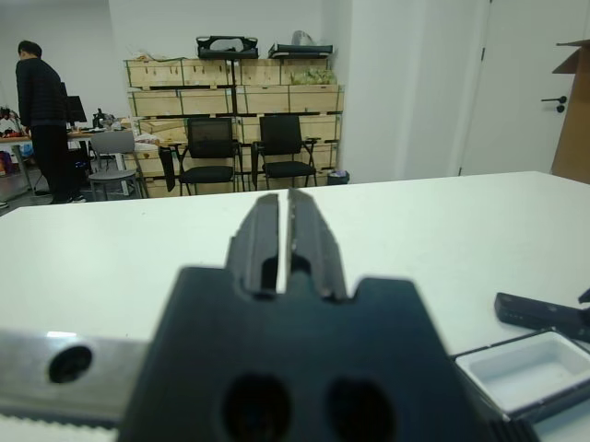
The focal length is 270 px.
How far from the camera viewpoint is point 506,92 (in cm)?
224.2

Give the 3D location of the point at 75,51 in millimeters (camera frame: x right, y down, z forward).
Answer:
(-2614, -2177, 3368)

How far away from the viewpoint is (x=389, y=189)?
64.9 cm

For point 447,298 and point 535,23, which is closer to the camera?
point 447,298

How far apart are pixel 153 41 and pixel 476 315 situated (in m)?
3.911

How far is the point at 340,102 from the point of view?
3.165 m

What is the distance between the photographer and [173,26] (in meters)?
3.047

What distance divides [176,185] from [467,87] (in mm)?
3029

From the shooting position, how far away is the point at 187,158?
287.3 centimetres

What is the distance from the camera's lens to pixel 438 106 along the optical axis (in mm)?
2740

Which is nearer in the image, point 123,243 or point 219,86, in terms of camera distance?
point 123,243

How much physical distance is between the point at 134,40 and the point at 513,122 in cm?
389.6

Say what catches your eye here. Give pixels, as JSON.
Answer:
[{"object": "person", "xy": [43, 120]}]

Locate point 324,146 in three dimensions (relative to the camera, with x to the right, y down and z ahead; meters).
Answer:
(0.509, -0.904, 3.239)

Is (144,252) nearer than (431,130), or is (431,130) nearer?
(144,252)

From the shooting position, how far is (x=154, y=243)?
1.428 feet

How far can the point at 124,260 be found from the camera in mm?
392

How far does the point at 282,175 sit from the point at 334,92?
129.2 centimetres
